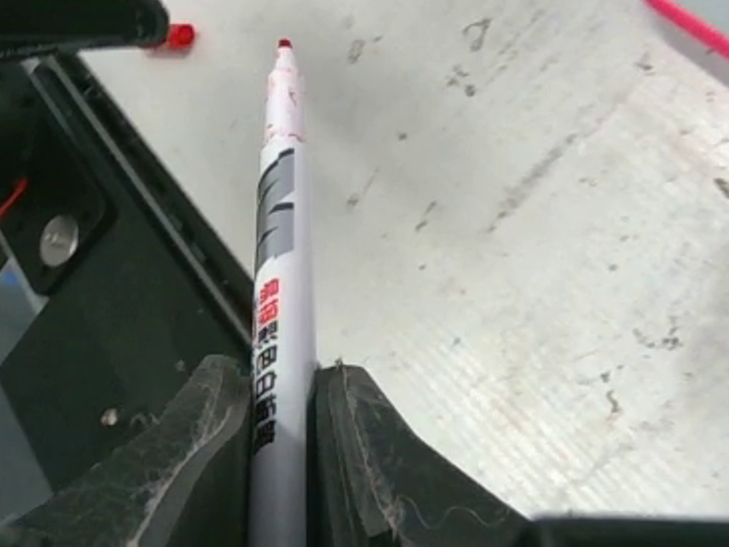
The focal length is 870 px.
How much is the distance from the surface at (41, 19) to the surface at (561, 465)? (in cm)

approx 22.6 cm

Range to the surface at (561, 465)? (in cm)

Maybe 31.1 cm.

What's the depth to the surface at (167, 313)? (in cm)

It's 42.3 cm away.

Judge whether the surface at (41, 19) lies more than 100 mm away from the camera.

Yes

